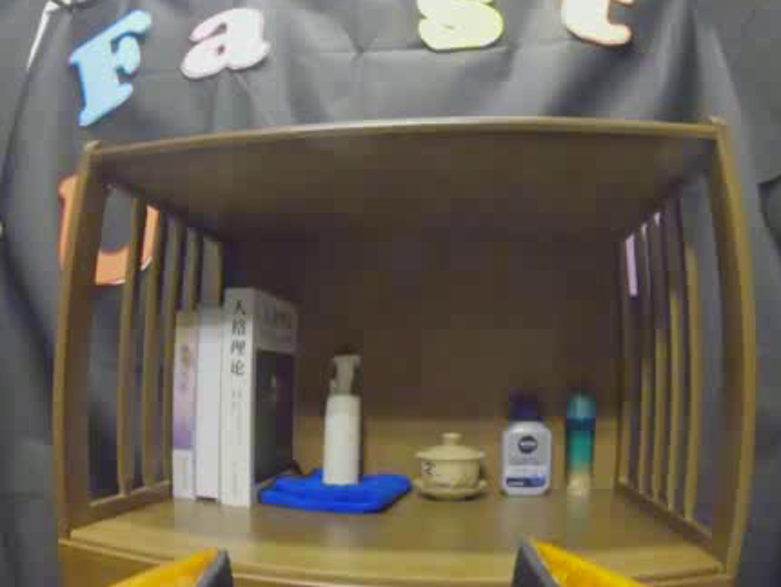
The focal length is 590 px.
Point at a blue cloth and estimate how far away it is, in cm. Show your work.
Pixel: (302, 493)
Edges: (268, 486), (402, 495)
Span in the image = sqrt((402 - 268)^2 + (495 - 486)^2) = 134 px
True span ≈ 14.8 cm
Depth = focal length * true span / span in the image = 590 * 14.8 / 134 = 65.2 cm
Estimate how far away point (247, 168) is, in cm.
52.3
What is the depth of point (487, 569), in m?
0.389
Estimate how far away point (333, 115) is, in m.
1.169
